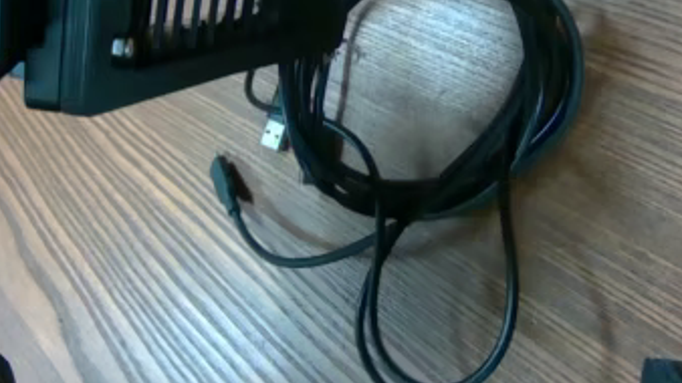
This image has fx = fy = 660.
What's the distance from my viewpoint to the spot at 281,125? -> ~0.304 meters.
Who is nearer to the camera, the spot at 301,351 or the spot at 202,37? -> The spot at 202,37.
Tell me the distance from the viewpoint to the spot at 93,351. -> ~0.364 meters.
For this image, determine the depth of the spot at 166,335. -> ~0.331 meters.
Distance of the spot at 467,154 from the lens? -> ~0.237 meters.
So how far away from us is the spot at 384,51 in this picture? -> ~0.276 meters.
